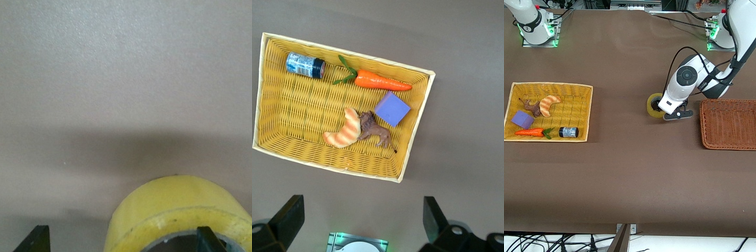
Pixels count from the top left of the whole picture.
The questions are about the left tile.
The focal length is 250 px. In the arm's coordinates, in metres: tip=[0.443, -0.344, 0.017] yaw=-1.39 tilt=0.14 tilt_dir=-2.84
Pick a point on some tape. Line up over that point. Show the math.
Tape: at (180, 204)
Spot straight below the gripper: (124, 231)
Offset right in the picture ≈ 0.033 m
Offset up in the picture ≈ 0.027 m
Picture right, in the arm's axes = (cos(yaw), sin(yaw)) = (cos(-1.39), sin(-1.39)) = (0.180, -0.984)
Picture up, in the arm's axes = (-sin(yaw), cos(yaw)) = (0.984, 0.180)
Move = offset right * picture right + offset up * picture up = 0.033 * (0.180, -0.984) + 0.027 * (0.984, 0.180) = (0.033, -0.028) m
Goal = tip + move = (0.443, -0.344) + (0.033, -0.028) = (0.476, -0.372) m
Length of the move = sqrt(0.033^2 + (-0.028)^2) = 0.043 m
Lined up to begin with (within 0.02 m)? 0.043 >= 0.02, so no
